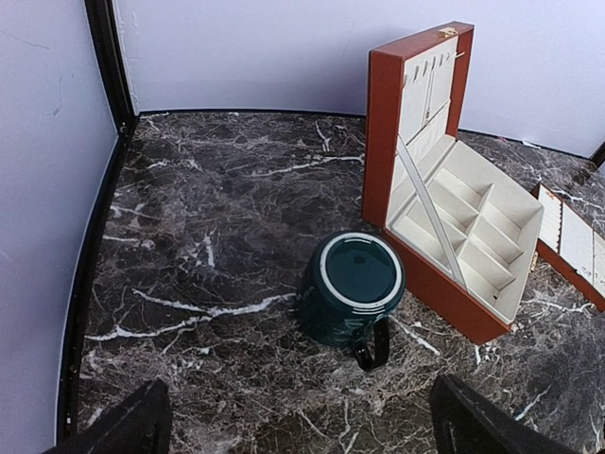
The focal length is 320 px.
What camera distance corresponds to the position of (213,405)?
256mm

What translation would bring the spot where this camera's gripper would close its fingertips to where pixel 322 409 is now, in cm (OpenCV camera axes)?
(2.4, 11.1, 17.3)

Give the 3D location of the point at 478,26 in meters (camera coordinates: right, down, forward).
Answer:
(0.296, -0.325, 0.393)

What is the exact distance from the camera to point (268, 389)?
10.69 inches

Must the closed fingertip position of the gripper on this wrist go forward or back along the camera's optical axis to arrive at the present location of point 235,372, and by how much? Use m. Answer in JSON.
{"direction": "forward", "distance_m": 0.184}

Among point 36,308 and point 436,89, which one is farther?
point 436,89

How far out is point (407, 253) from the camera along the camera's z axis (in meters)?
0.312

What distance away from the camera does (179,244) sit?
0.342m

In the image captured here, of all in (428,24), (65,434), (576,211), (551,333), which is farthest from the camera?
(576,211)

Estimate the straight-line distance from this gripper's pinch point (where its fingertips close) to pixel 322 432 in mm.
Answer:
208

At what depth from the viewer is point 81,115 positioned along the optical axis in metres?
0.346

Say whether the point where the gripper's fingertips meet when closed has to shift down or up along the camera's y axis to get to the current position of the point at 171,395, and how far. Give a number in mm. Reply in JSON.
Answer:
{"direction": "down", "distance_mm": 98}

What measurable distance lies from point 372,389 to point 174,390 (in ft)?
0.612

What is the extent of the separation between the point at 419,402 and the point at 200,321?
23.2 cm

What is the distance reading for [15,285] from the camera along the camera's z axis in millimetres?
224

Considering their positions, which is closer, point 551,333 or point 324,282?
point 324,282

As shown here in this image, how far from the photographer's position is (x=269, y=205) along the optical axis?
387mm

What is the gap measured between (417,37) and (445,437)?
29.2 centimetres

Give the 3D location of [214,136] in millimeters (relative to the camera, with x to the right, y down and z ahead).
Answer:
(-115, -131, 444)

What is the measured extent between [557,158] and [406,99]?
60.3 centimetres

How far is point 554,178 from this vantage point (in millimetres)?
530

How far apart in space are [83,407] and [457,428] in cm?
31.3

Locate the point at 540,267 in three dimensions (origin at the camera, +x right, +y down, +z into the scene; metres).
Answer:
(0.370, 0.058, 0.390)

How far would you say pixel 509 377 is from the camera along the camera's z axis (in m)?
0.294

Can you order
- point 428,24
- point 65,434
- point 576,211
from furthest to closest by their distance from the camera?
point 576,211 > point 428,24 > point 65,434

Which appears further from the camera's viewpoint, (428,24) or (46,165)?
(428,24)
